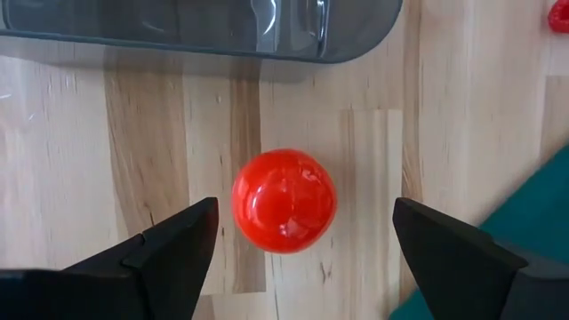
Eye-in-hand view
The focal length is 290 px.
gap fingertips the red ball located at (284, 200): 3.2 centimeters
